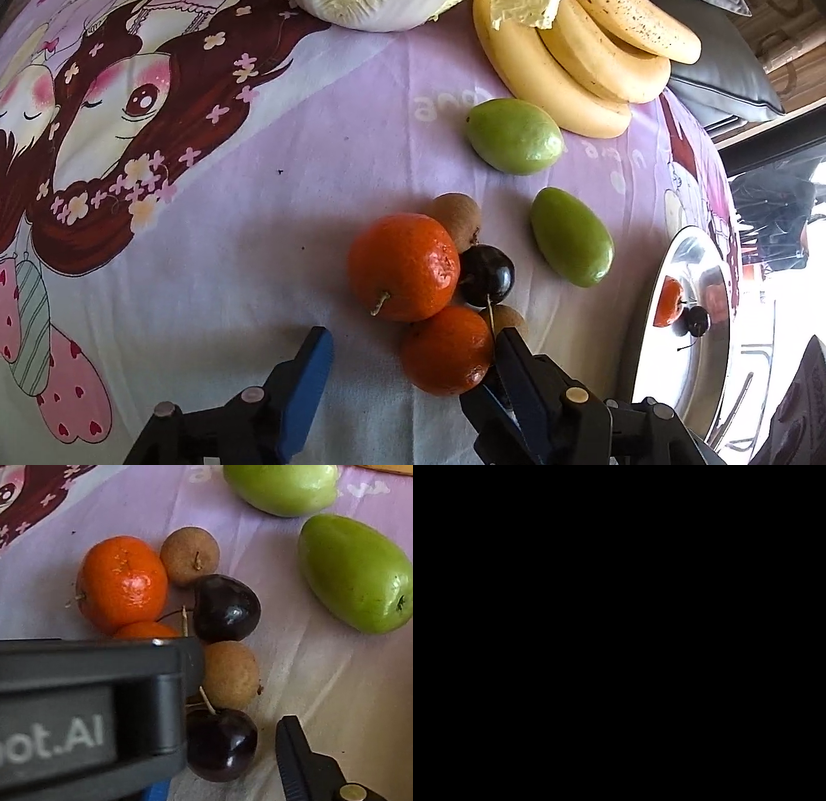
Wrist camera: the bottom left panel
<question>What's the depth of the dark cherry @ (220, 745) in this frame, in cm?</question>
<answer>11.2</answer>
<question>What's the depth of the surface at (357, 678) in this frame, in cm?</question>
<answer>12.7</answer>
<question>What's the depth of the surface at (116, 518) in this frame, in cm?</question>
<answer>18.1</answer>
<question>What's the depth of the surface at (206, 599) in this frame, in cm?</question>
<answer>13.6</answer>
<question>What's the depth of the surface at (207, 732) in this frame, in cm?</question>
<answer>11.5</answer>
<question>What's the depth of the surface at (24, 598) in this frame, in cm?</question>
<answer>17.4</answer>
